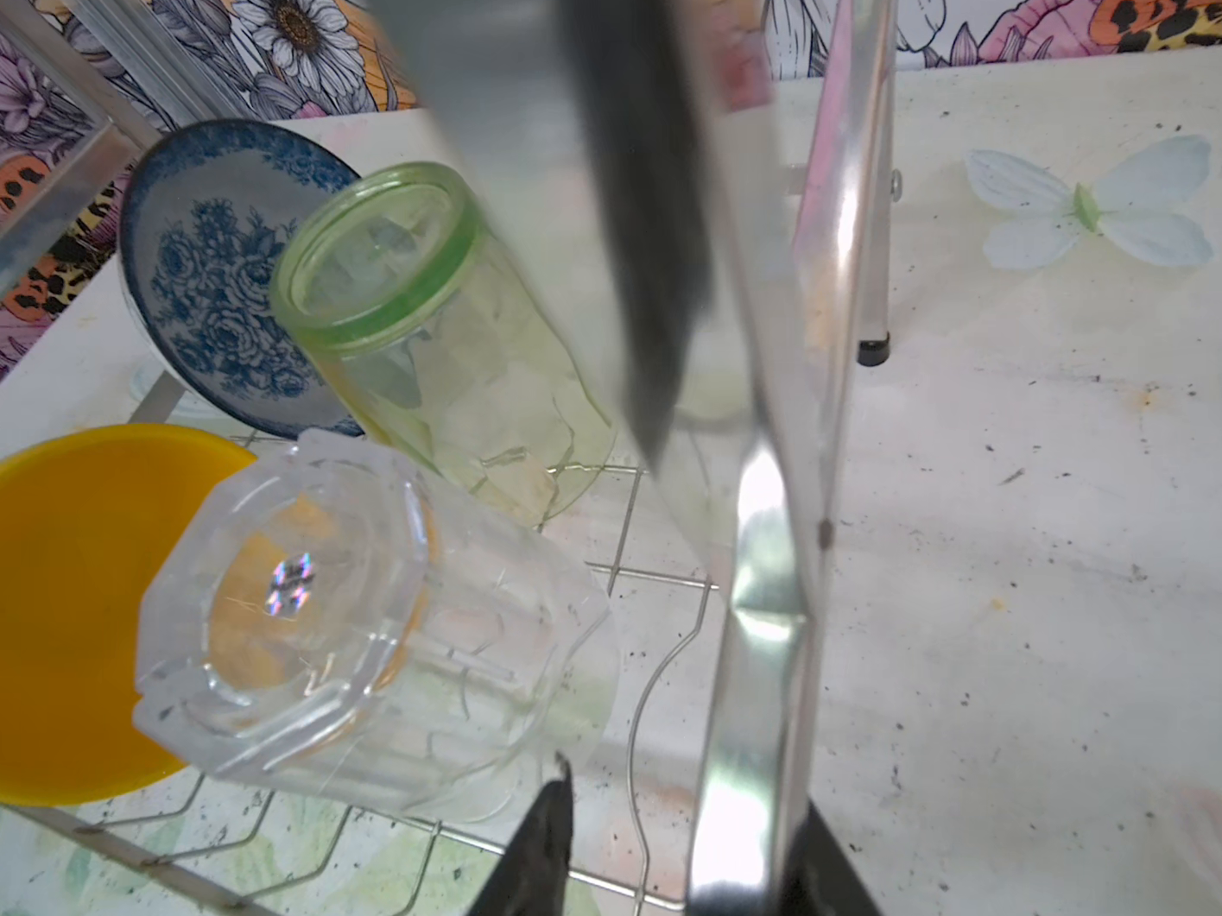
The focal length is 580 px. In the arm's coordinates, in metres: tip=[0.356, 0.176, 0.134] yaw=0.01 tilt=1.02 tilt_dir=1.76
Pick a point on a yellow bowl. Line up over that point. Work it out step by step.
Yellow bowl: at (19, 577)
Where the gripper would land: (763, 826)
Gap right in the picture ≈ -0.200 m
Gap up in the picture ≈ 0.062 m
Picture right, in the arm's axes = (cos(yaw), sin(yaw)) = (cos(0.01), sin(0.01)) = (1.000, 0.010)
Picture up, in the arm's axes = (-sin(yaw), cos(yaw)) = (-0.010, 1.000)
Move = gap right * picture right + gap up * picture up = -0.200 * (1.000, 0.010) + 0.062 * (-0.010, 1.000) = (-0.201, 0.060) m
Target = tip + move = (0.356, 0.176) + (-0.201, 0.060) = (0.155, 0.236) m
Distance to move = sqrt((-0.201)^2 + 0.060^2) = 0.210 m
Lined up already (within 0.02 m)? 0.210 >= 0.02, so no
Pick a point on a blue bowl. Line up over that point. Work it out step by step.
Blue bowl: at (226, 188)
Where the gripper would land: (763, 826)
Gap right in the picture ≈ -0.182 m
Gap up in the picture ≈ 0.214 m
Picture right, in the arm's axes = (cos(yaw), sin(yaw)) = (cos(0.01), sin(0.01)) = (1.000, 0.010)
Picture up, in the arm's axes = (-sin(yaw), cos(yaw)) = (-0.010, 1.000)
Move = gap right * picture right + gap up * picture up = -0.182 * (1.000, 0.010) + 0.214 * (-0.010, 1.000) = (-0.184, 0.212) m
Target = tip + move = (0.356, 0.176) + (-0.184, 0.212) = (0.172, 0.388) m
Distance to move = sqrt((-0.184)^2 + 0.212^2) = 0.281 m
Lined up already (within 0.02 m)? 0.281 >= 0.02, so no
